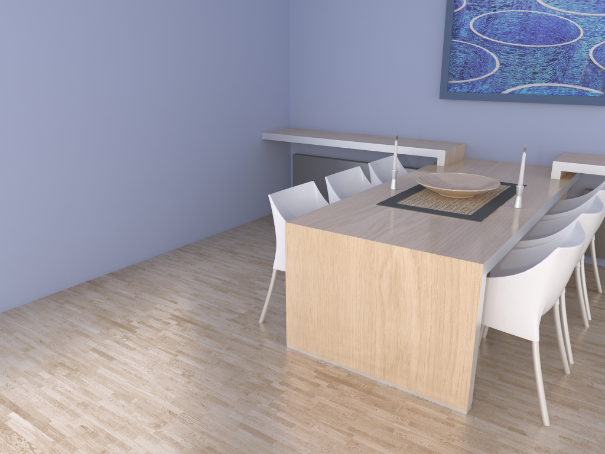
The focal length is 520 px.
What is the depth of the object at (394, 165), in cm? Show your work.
Endpoints: (397, 136), (393, 190)
Real size ≈ 33.9 cm
Size in pixels = √((397 − 393)² + (190 − 136)²) = 54 px
Depth = focal length × real size ÷ size in pixels = 520 × 33.9 ÷ 54 = 326.4 cm
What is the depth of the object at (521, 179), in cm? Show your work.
Endpoints: (525, 146), (517, 208)
Real size ≈ 34.3 cm
Size in pixels = √((525 − 517)² + (208 − 146)²) = 63 px
Depth = focal length × real size ÷ size in pixels = 520 × 34.3 ÷ 63 = 283.1 cm
